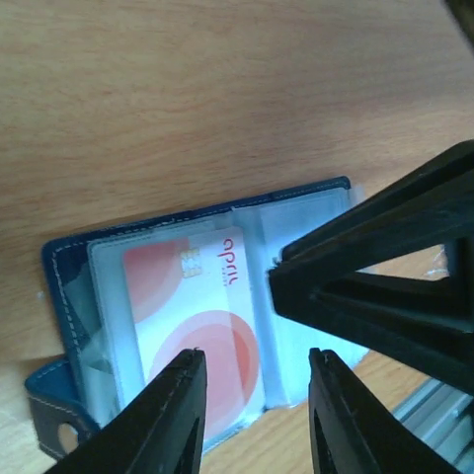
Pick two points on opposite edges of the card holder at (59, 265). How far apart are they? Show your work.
Real span: about 10.0 cm
Edge pixels: (176, 213), (226, 440)
Span in pixels = sqrt((226 - 176)^2 + (440 - 213)^2) = 232 px
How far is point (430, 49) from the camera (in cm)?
28.2
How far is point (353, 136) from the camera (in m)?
0.229
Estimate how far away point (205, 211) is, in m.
0.165
